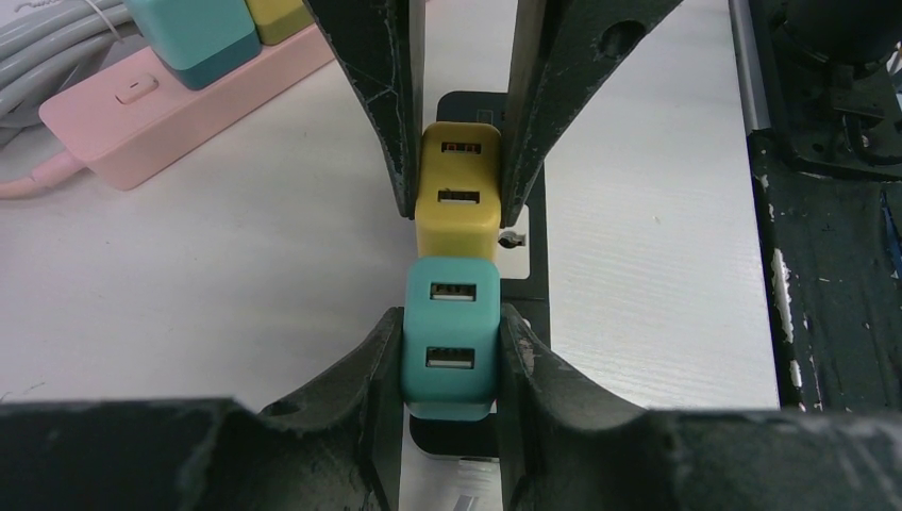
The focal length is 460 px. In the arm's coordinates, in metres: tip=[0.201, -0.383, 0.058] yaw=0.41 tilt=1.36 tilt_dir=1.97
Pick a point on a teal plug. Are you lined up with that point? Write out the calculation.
Teal plug: at (452, 308)
Spot straight below the gripper: (452, 314)
Gap right in the picture ≈ 0.000 m
Gap up in the picture ≈ -0.009 m
Picture right, in the arm's axes = (cos(yaw), sin(yaw)) = (cos(0.41), sin(0.41)) = (0.917, 0.399)
Picture up, in the arm's axes = (-sin(yaw), cos(yaw)) = (-0.399, 0.917)
Move = gap right × picture right + gap up × picture up = 0.000 × (0.917, 0.399) + (-0.009) × (-0.399, 0.917) = (0.004, -0.008) m
Goal = tip + move = (0.201, -0.383) + (0.004, -0.008) = (0.205, -0.391) m
Distance to move = √(0.004² + (-0.008)²) = 0.009 m
Lined up (within 0.02 m)? 0.009 < 0.02, so yes
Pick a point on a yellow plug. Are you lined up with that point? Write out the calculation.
Yellow plug: at (458, 199)
Spot straight below the gripper: (452, 314)
Gap right in the picture ≈ 0.002 m
Gap up in the picture ≈ 0.027 m
Picture right, in the arm's axes = (cos(yaw), sin(yaw)) = (cos(0.41), sin(0.41)) = (0.917, 0.399)
Picture up, in the arm's axes = (-sin(yaw), cos(yaw)) = (-0.399, 0.917)
Move = gap right × picture right + gap up × picture up = 0.002 × (0.917, 0.399) + 0.027 × (-0.399, 0.917) = (-0.009, 0.026) m
Goal = tip + move = (0.201, -0.383) + (-0.009, 0.026) = (0.192, -0.357) m
Distance to move = √((-0.009)² + 0.026²) = 0.028 m
Lined up (within 0.02 m)? 0.028 ≥ 0.02, so no
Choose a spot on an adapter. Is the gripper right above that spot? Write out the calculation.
Adapter: at (130, 121)
Spot straight below the gripper: (452, 314)
Gap right in the picture ≈ -0.141 m
Gap up in the picture ≈ 0.094 m
Picture right, in the arm's axes = (cos(yaw), sin(yaw)) = (cos(0.41), sin(0.41)) = (0.917, 0.399)
Picture up, in the arm's axes = (-sin(yaw), cos(yaw)) = (-0.399, 0.917)
Move = gap right × picture right + gap up × picture up = -0.141 × (0.917, 0.399) + 0.094 × (-0.399, 0.917) = (-0.167, 0.030) m
Goal = tip + move = (0.201, -0.383) + (-0.167, 0.030) = (0.034, -0.353) m
Distance to move = √((-0.167)² + 0.030²) = 0.170 m
Lined up (within 0.02 m)? 0.170 ≥ 0.02, so no
